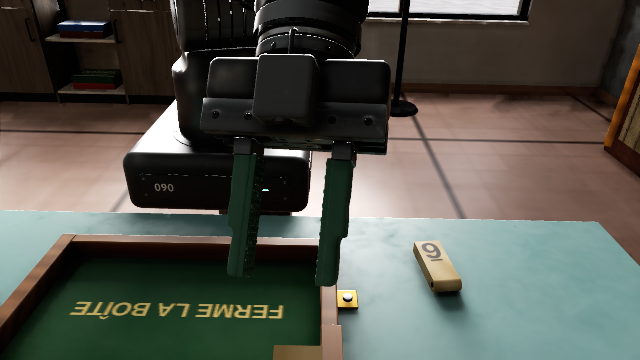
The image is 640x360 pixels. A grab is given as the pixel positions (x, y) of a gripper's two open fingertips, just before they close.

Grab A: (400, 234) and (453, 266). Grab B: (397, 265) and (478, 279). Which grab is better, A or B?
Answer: B

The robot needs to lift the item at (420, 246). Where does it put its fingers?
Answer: [[412, 270], [459, 267]]

